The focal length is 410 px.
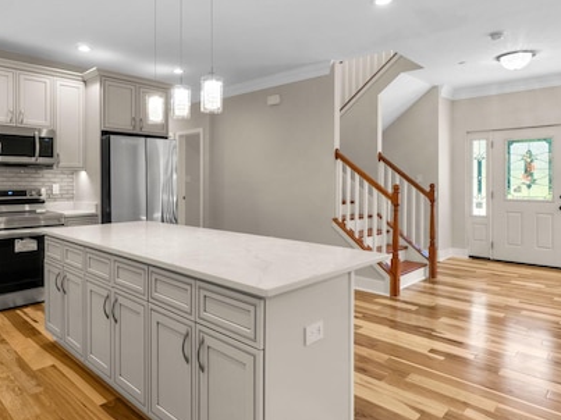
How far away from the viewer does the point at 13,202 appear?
401cm

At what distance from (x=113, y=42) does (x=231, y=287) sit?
3417 mm

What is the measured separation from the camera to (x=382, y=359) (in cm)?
308

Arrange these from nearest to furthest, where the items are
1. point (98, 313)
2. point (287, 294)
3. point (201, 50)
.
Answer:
point (287, 294)
point (98, 313)
point (201, 50)

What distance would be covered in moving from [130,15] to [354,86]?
148 inches

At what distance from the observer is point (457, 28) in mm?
4043

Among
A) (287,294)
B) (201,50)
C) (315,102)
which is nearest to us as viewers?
(287,294)

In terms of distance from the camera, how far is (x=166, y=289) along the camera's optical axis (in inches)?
74.6

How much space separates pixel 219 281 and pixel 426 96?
5898 mm

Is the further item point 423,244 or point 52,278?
point 423,244

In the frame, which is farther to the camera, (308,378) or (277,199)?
(277,199)

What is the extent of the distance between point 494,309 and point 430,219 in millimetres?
1431

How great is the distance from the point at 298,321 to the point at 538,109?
6.15m

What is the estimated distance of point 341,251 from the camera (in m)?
2.23

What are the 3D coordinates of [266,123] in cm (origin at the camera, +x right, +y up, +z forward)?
(-22, 120, 558)

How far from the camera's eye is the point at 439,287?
5.11m

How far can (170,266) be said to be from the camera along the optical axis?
5.97 ft

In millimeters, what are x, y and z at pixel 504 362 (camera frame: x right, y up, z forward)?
(1539, -1057, 3143)

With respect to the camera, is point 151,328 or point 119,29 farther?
point 119,29

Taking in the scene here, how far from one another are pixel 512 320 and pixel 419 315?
788 millimetres

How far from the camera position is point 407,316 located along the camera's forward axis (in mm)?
4008

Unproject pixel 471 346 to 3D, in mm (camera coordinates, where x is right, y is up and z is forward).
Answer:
(1419, -1032, 3375)

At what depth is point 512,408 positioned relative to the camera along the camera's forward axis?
8.34 ft
